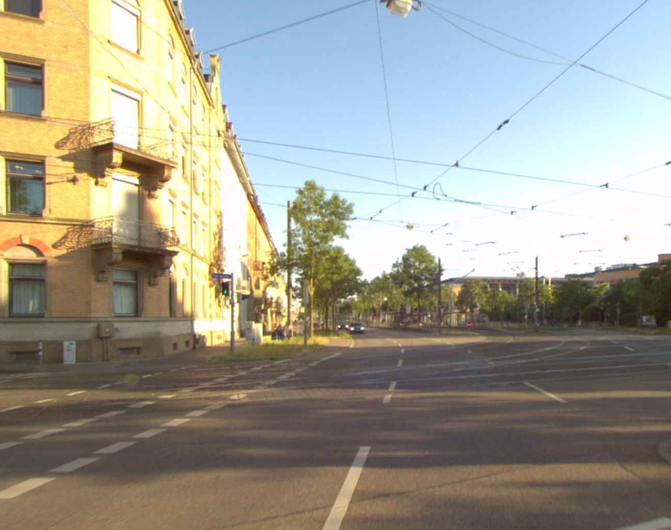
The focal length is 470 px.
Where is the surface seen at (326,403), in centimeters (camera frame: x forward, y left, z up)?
(945, 10, -281)

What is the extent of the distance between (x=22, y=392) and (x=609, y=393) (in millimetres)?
14029

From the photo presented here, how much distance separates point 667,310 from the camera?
2164 inches

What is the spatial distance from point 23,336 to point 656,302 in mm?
54977

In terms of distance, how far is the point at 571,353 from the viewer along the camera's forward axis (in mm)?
21701

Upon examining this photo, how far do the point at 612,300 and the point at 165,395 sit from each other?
226 feet

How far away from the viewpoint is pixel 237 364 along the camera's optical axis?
1840cm

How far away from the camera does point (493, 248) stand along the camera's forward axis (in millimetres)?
23813

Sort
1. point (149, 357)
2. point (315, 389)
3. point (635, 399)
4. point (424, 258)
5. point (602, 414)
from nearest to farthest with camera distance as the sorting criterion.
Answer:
point (602, 414)
point (635, 399)
point (315, 389)
point (149, 357)
point (424, 258)

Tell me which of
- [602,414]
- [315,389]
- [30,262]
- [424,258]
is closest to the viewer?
[602,414]

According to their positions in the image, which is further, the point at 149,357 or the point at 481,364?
the point at 149,357

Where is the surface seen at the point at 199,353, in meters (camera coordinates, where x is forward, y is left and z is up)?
(24.12, 6.30, -4.41)

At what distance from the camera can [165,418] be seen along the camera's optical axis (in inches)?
342

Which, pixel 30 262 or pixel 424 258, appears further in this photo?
pixel 424 258

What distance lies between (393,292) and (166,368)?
60.5 metres

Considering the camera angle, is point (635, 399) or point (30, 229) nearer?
point (635, 399)

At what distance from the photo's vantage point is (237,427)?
7.62m

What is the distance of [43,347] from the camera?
1819 cm

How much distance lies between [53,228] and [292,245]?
1409 cm

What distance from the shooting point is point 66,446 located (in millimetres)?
6999

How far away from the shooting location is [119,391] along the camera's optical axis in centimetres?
1228

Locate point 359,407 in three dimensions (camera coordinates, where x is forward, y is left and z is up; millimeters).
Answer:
(8736, -522, -2712)

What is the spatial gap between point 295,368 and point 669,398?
1125 centimetres
